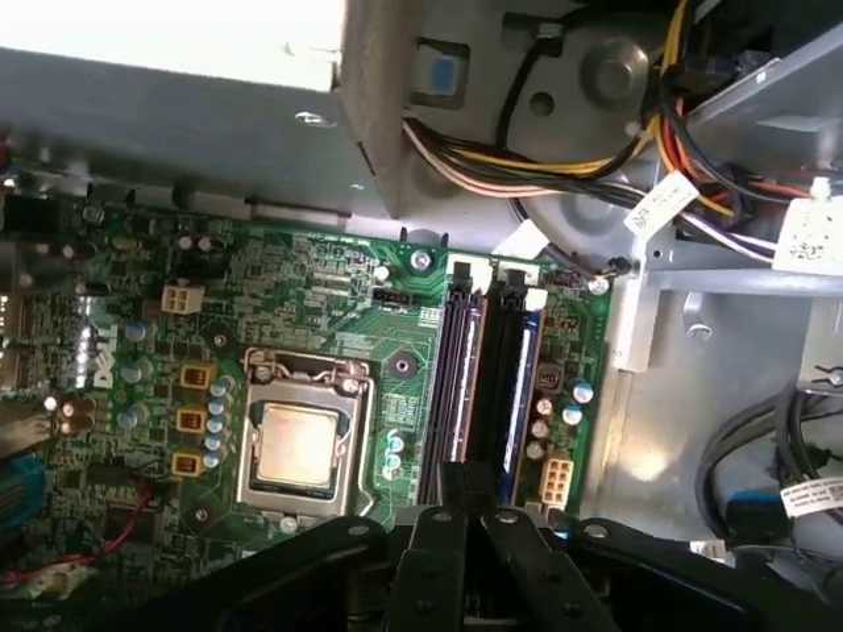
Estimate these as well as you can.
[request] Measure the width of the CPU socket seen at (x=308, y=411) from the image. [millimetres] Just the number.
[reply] 48
